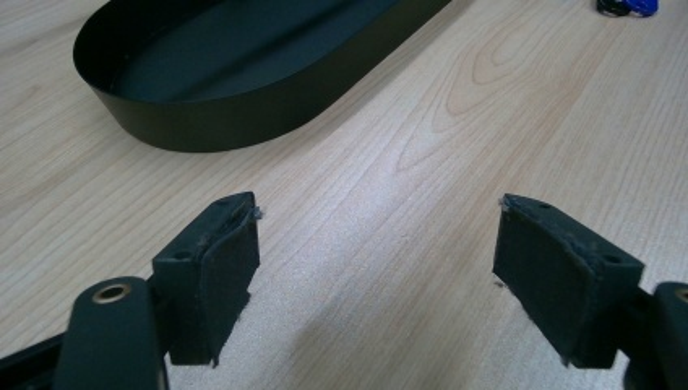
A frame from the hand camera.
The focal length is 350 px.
Relative to the camera, the black oval tray at column 234, row 80 sits at a depth of 207mm.
The real-world distance between the spot at column 620, row 30 and the spot at column 387, row 275 is approximately 213mm.
Straight-line distance, the spot at column 477, row 197 to the black oval tray at column 234, row 80: 151mm.
Comparing the spot at column 387, row 275 with the spot at column 247, row 93, the object at greater depth is the spot at column 247, row 93.
The spot at column 529, row 38 sits deeper in the scene than the spot at column 477, row 197, by 62mm.
The camera is separated from the spot at column 620, row 30 by 210mm.
